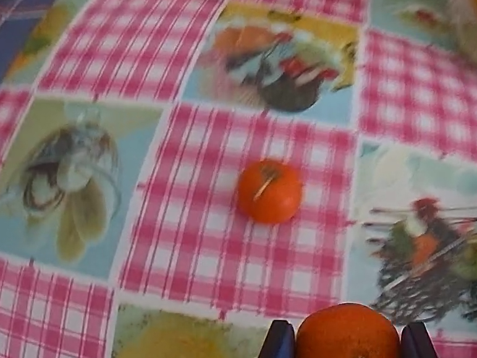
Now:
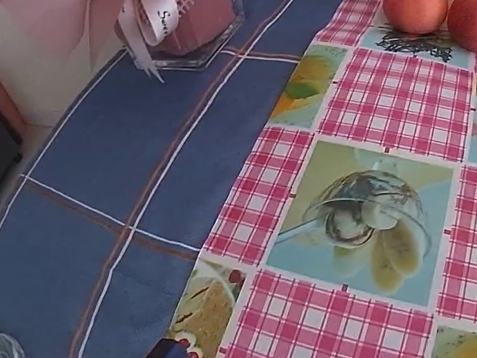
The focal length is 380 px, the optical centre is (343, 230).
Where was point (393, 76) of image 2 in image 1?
[128, 14]
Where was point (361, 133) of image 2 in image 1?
[76, 82]
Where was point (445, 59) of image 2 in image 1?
out of view
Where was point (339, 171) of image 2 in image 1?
[45, 129]
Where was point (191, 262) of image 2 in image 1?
out of view
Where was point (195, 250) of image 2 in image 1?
out of view
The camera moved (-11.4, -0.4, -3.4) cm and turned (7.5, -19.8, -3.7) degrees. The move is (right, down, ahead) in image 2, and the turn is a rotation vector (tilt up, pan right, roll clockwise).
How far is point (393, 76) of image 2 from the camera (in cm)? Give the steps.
In image 1: (128, 14)
Lens distortion: too large to triangulate
Estimated depth ≈ 32.5 cm
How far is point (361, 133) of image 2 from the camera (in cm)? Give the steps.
In image 1: (76, 82)
Lens distortion: too large to triangulate
Estimated depth ≈ 29.8 cm
